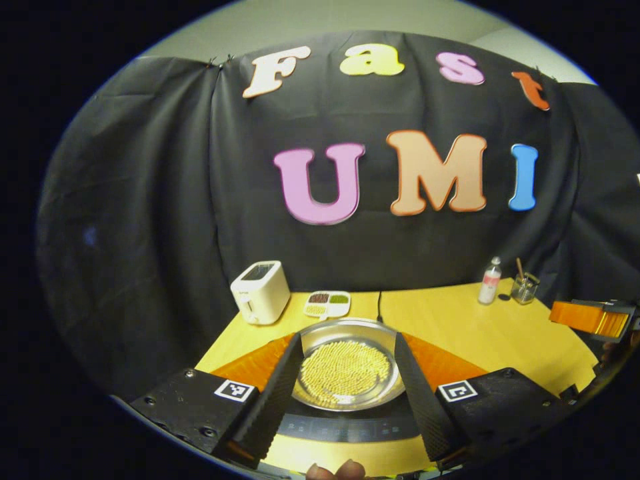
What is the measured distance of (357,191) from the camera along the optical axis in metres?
0.658

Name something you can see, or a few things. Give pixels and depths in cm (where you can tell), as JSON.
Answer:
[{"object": "pot", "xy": [349, 363]}, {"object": "cord", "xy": [379, 305]}, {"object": "dark induction cooktop", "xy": [349, 427]}, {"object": "divided dish", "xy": [327, 304], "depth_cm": 70.9}, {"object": "white toaster", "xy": [260, 291], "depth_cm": 58.5}]

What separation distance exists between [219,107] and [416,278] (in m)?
1.121

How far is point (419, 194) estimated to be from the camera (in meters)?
0.610

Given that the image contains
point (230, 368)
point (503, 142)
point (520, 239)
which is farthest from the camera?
point (520, 239)

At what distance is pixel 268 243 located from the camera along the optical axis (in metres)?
0.780

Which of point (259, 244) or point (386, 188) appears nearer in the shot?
point (386, 188)

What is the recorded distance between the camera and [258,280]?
24.87 inches

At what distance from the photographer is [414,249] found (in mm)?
690

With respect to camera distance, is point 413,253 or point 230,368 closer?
point 230,368

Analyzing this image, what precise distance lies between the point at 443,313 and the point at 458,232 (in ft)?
1.074

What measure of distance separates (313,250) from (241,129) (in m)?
0.588

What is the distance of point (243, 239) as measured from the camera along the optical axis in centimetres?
79.0

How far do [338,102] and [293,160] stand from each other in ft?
0.899

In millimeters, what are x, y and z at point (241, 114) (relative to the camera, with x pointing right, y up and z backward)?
(-324, 544, -650)

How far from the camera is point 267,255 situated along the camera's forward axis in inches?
31.42

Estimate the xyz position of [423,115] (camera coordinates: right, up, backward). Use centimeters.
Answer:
(31.3, 46.4, -51.4)

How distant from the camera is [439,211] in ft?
2.043
